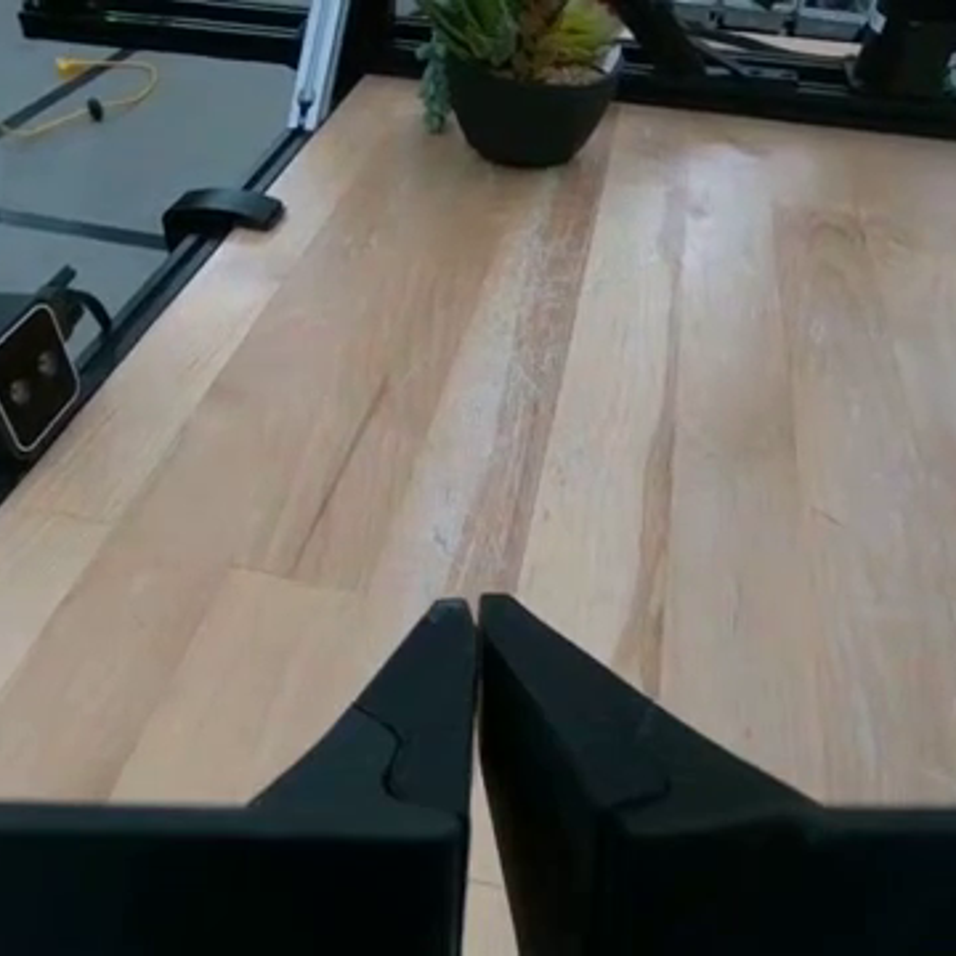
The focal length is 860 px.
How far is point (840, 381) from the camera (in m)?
0.355
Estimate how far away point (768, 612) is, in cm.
27.1
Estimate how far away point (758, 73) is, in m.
0.546
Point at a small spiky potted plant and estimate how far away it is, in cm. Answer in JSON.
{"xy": [521, 54], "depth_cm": 44.2}
